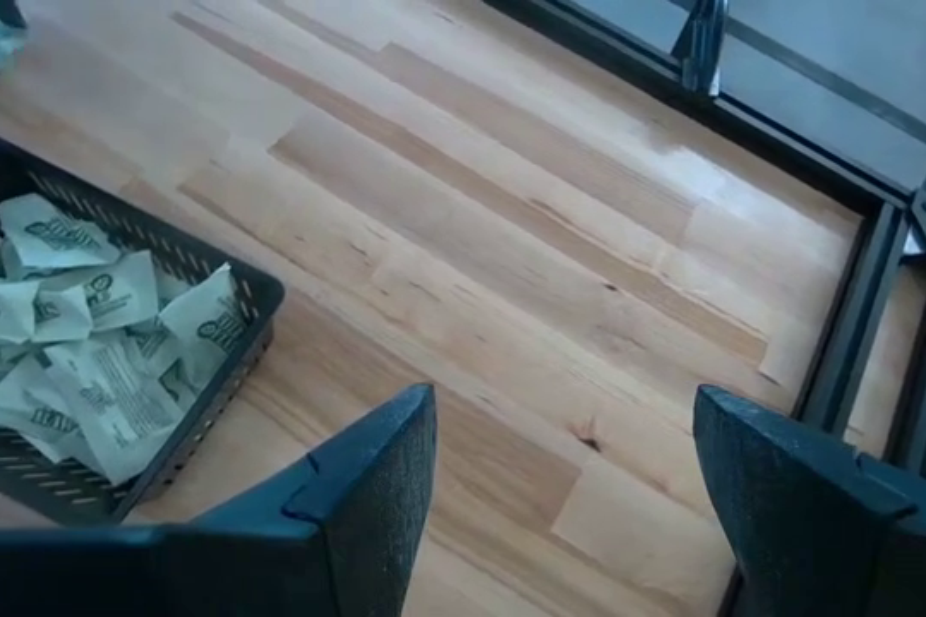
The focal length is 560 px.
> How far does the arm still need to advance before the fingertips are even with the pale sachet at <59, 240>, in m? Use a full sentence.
Depth-wise, along the approach, the pale sachet at <59, 240> lies in front of the fingers by 0.142 meters.
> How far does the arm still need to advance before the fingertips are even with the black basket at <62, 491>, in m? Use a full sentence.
Depth-wise, along the approach, the black basket at <62, 491> lies in front of the fingers by 0.073 meters.
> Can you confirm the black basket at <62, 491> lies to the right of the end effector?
Nope.
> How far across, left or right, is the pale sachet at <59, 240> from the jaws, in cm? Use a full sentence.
The side offset from the fingertips to the pale sachet at <59, 240> works out to 21.5 centimeters left.
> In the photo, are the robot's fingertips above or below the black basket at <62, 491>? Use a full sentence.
In the photo, the robot's fingertips are above the black basket at <62, 491>.
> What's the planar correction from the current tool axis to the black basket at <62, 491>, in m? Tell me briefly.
Move the gripper 0.183 meters left and 0.080 meters down.
